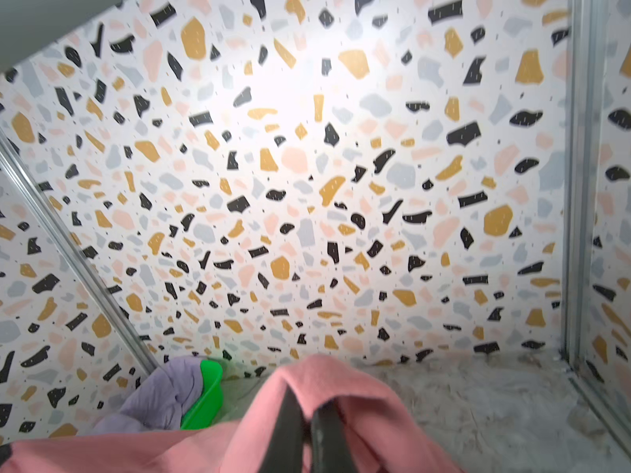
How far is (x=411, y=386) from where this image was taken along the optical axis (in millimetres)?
662

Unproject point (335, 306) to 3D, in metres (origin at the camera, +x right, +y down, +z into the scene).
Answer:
(0.051, 0.174, 0.713)

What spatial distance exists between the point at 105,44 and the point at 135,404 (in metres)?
0.847

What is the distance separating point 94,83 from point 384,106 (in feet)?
2.024

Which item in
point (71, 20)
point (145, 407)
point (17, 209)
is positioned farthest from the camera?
point (145, 407)

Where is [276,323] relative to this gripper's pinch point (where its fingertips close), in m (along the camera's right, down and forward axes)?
(-0.109, 0.185, 0.670)

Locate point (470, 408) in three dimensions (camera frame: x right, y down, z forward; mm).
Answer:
(330, 344, 581)

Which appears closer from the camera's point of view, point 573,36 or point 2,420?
point 573,36

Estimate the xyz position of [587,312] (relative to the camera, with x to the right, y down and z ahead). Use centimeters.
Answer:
(56.7, 14.8, 57.6)

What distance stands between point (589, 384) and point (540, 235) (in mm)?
323

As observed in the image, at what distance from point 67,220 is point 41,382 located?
38.9 centimetres

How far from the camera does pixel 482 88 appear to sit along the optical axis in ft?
1.561

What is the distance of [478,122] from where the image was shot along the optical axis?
0.497 meters

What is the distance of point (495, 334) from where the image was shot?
0.668m

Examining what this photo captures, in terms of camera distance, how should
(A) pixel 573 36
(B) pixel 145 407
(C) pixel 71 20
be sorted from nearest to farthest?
1. (A) pixel 573 36
2. (C) pixel 71 20
3. (B) pixel 145 407

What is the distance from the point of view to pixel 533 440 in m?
0.506

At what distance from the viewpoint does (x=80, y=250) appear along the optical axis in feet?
2.457

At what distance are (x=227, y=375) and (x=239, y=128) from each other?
0.738m

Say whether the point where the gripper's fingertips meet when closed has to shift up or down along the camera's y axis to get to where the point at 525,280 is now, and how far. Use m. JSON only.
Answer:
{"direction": "down", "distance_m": 0.042}

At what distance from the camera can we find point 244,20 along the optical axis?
1.574 feet

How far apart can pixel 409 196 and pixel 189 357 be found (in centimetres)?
81.0

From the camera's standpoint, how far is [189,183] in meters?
0.626

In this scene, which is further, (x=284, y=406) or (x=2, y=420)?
(x=2, y=420)

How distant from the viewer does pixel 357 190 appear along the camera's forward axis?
1.907ft

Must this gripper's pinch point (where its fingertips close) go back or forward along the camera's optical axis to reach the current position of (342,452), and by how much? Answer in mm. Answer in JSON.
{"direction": "back", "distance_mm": 33}

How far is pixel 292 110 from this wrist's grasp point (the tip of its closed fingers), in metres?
0.528
